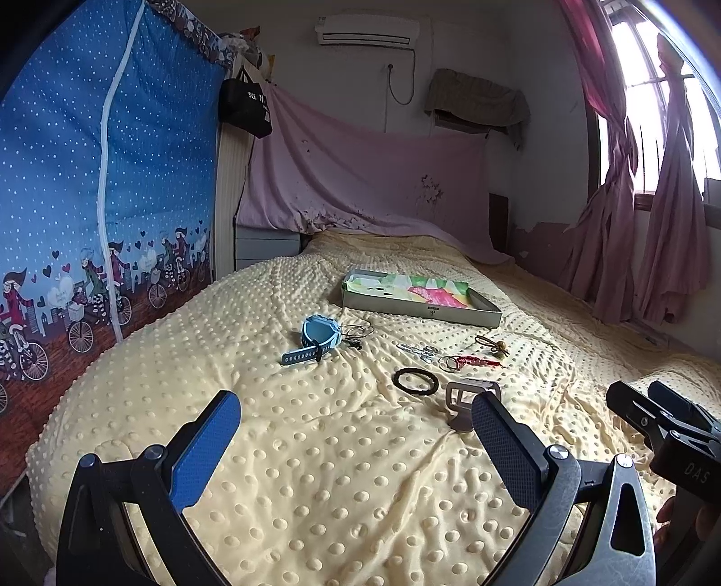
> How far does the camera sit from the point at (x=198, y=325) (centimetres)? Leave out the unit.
38.3
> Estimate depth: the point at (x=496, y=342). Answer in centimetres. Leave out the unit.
45.6
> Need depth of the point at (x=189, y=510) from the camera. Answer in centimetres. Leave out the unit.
14.0
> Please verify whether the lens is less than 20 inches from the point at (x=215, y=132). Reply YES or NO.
NO
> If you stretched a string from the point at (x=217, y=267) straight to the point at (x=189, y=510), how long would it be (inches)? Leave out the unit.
59.7
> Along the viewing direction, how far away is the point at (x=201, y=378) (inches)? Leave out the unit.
10.2
